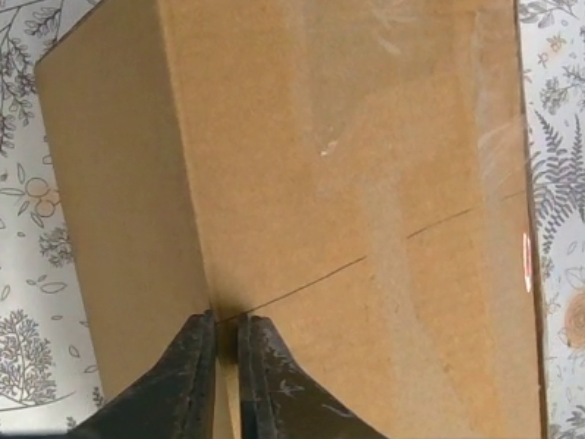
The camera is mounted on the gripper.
Straight-line distance, the point at (229, 116) to the point at (471, 13) (mm)? Just the number. 75
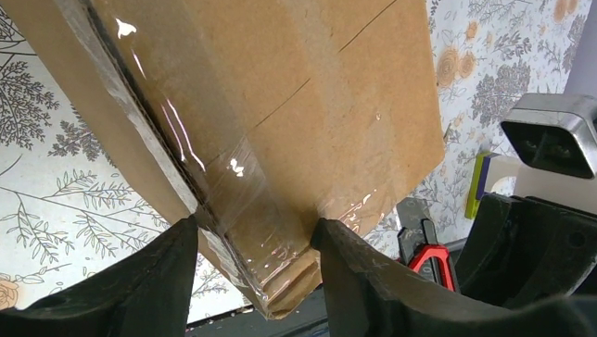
Straight-line distance, the point at (6, 6) to the point at (148, 270) (mm)? Just the number. 178
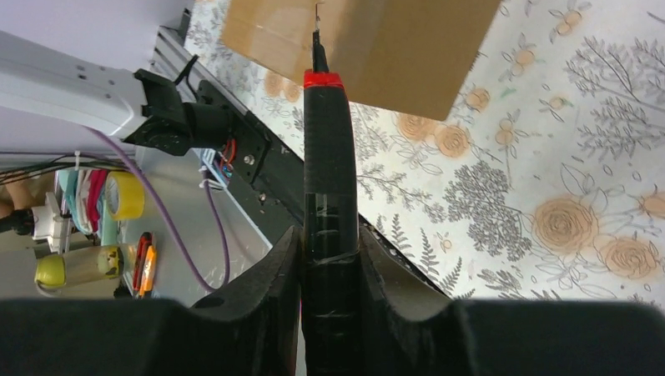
Straight-line distance, the point at (443, 51) to the point at (486, 158) (mm)? Just the number. 94
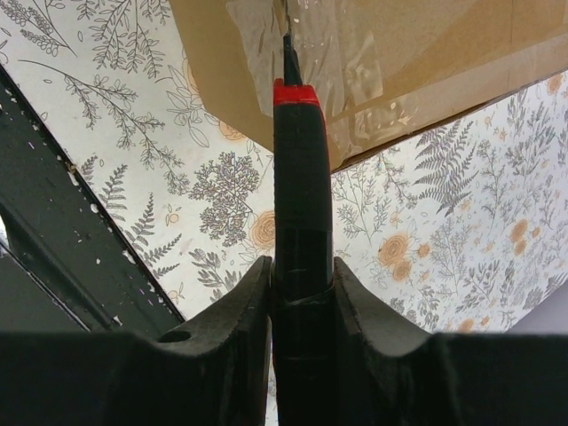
Straight-line distance, the point at (378, 335) to the point at (107, 287) (mm)? Just the number. 287
